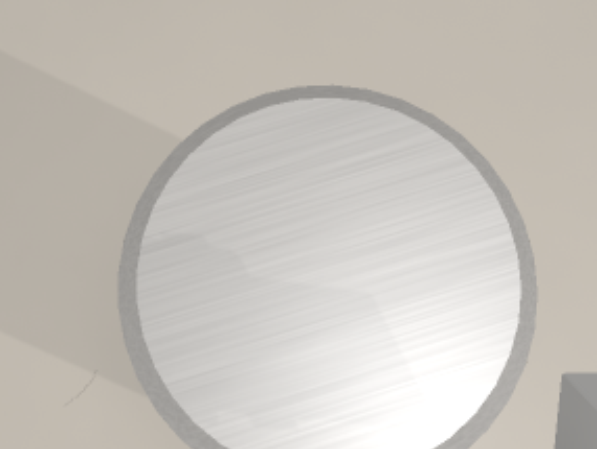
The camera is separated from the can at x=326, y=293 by 6 in.
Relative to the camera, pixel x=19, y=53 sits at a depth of 10 in.
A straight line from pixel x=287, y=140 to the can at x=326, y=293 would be 1 in long.
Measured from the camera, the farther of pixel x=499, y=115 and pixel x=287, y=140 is pixel x=499, y=115.
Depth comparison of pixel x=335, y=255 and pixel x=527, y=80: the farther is pixel x=527, y=80.
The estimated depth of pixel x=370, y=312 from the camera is 6 in.
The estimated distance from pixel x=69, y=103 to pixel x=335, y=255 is 6 in.
